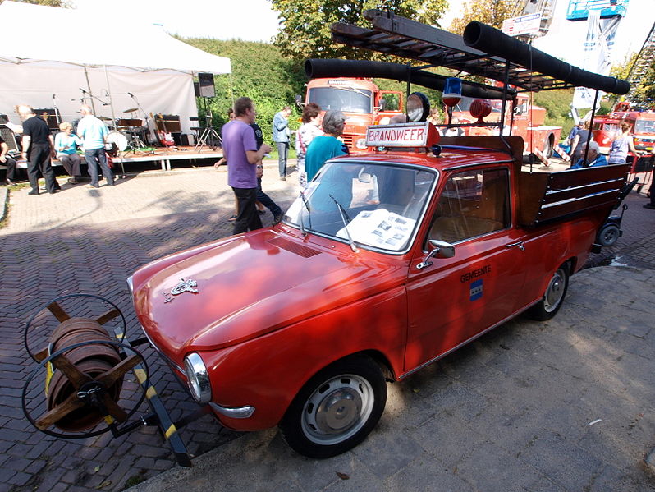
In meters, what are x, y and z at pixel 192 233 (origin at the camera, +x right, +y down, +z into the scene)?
(-2.50, -0.23, 6.94)

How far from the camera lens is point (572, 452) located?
2445 millimetres

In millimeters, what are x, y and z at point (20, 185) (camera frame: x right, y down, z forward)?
(-8933, -1770, 10945)

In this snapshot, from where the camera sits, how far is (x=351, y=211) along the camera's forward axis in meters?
2.99

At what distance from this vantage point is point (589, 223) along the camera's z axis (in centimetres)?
411

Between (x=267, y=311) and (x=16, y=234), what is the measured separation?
734 cm

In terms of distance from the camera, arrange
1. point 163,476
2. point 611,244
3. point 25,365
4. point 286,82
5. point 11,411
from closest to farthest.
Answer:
point 163,476, point 11,411, point 25,365, point 611,244, point 286,82

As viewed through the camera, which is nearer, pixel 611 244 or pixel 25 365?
pixel 25 365

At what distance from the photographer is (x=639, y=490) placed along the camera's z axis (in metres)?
2.20

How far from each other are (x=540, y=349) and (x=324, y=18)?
17473 mm

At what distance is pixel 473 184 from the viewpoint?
9.76 feet

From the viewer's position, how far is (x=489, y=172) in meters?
3.10

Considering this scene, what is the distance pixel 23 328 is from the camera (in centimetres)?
395

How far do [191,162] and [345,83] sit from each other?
6.72 metres

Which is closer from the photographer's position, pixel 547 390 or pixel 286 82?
pixel 547 390

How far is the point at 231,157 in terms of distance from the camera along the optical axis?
5.04 meters

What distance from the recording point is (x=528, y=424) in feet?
8.80

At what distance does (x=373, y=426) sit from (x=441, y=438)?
18.4 inches

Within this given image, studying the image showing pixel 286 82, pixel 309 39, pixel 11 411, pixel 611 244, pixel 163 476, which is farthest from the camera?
pixel 286 82

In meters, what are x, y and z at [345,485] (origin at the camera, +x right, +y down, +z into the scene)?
(0.11, 1.42, 2.22)

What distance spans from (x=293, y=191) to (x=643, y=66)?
29048 millimetres

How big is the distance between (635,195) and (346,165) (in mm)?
12219

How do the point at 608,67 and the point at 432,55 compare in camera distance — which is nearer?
the point at 432,55
